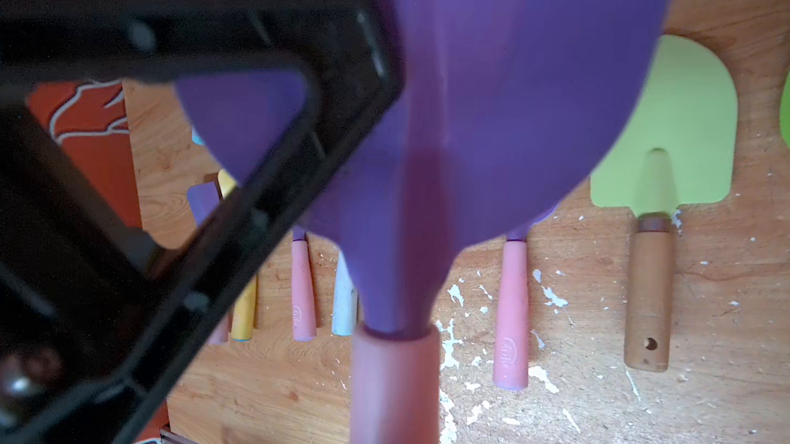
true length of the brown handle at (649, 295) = 88 millimeters
